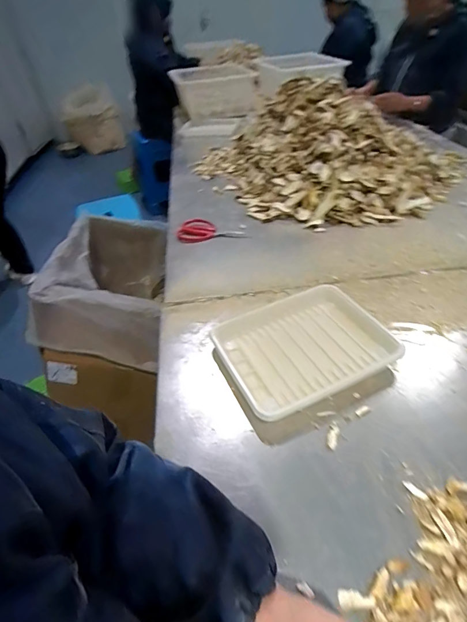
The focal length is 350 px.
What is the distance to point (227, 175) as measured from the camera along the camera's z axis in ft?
3.74

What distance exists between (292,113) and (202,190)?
1.147 ft

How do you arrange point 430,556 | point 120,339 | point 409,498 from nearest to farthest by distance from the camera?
1. point 430,556
2. point 409,498
3. point 120,339

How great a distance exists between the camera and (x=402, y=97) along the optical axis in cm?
154.4

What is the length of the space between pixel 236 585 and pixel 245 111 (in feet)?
5.76

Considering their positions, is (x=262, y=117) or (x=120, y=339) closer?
(x=120, y=339)

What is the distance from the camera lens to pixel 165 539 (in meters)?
0.31

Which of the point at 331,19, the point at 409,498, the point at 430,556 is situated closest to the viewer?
the point at 430,556

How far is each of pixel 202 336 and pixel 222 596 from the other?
16.02 inches

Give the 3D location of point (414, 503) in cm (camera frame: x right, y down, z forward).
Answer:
(21.0, 22.3, 40.5)

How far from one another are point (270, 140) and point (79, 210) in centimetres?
95.2

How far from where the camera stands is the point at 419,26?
4.688 feet

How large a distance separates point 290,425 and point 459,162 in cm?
113.3

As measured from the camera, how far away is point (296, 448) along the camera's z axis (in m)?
0.47

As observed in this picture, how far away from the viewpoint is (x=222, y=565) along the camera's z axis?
28.1cm

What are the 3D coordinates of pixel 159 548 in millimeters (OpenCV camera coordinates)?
(-64, 206, 302)

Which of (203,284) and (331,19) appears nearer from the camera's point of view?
(203,284)

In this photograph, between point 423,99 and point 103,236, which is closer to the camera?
point 103,236

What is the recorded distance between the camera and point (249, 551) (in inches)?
11.64

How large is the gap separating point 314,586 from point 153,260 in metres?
1.13

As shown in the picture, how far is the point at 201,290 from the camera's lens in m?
0.72

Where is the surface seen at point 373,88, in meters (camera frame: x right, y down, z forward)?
(0.675, -1.071, 1.679)

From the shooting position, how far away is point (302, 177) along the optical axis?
939 millimetres
